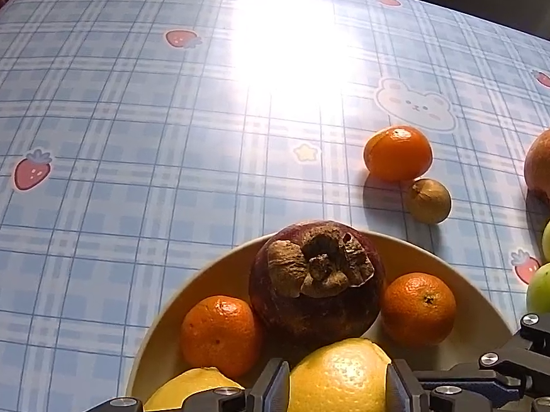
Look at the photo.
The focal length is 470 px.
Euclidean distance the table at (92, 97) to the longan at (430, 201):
0.229 m.
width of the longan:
0.029 m.
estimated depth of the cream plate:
0.202 m.
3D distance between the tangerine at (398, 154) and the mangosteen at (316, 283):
0.125 m.
